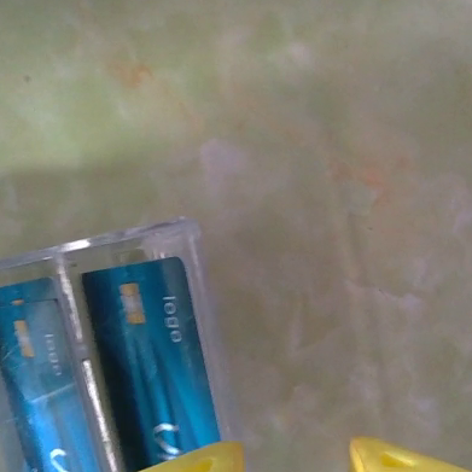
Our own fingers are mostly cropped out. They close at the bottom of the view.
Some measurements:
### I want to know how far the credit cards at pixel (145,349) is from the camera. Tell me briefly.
Depth: 12.0 cm.

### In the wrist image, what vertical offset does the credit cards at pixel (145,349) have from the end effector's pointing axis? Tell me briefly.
I'd say 0.5 cm up.

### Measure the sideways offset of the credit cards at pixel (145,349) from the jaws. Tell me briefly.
For the credit cards at pixel (145,349): 3.8 cm left.

